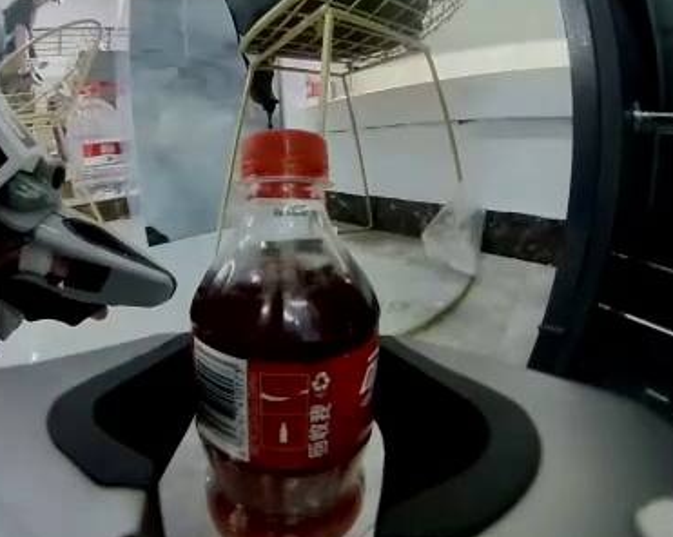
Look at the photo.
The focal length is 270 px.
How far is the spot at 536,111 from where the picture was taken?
0.428 m.

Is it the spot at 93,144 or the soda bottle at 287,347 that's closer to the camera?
The soda bottle at 287,347.

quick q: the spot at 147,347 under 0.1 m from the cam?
Yes.

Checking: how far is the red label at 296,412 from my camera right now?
0.069 m.

